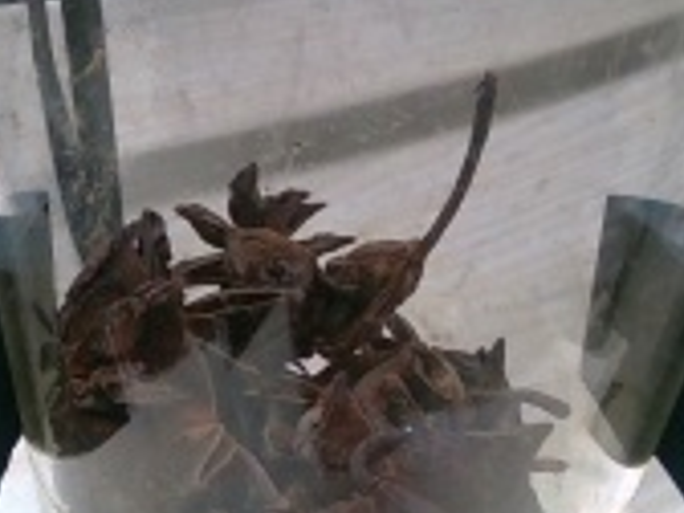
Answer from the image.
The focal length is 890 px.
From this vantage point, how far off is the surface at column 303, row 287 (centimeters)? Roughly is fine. Estimated at 6 centimeters.
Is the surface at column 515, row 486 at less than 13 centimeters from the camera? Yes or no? Yes.
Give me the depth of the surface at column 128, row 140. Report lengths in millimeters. Roughly 57 millimeters.
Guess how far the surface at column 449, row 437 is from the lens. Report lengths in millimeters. It's about 69 millimeters away.
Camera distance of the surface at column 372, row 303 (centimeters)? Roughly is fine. The surface at column 372, row 303 sits about 6 centimeters away.
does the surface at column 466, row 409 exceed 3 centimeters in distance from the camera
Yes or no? Yes.
